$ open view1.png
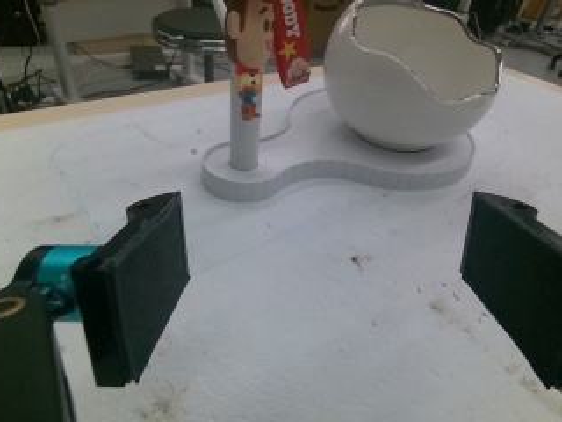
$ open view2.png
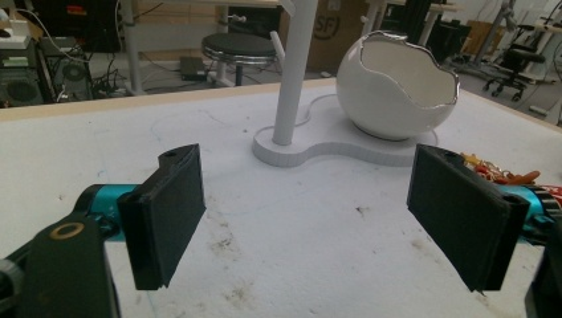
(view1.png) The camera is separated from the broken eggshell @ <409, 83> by 24.6 cm.
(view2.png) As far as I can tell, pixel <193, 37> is 175.8 cm from the camera.
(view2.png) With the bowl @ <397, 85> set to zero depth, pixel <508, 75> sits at 289.3 cm.
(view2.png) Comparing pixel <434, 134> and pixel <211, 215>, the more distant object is pixel <434, 134>.
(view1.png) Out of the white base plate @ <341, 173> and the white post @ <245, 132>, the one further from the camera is the white base plate.
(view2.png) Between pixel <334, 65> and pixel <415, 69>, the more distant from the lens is pixel <334, 65>.
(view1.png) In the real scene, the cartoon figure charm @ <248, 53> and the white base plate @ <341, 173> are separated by 13.4 cm, point to point.
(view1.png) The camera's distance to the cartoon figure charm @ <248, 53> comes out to 18.0 cm.
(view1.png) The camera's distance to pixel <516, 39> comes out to 334.4 cm.
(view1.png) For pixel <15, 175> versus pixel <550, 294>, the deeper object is pixel <15, 175>.
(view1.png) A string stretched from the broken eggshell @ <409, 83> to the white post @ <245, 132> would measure 11.2 cm.
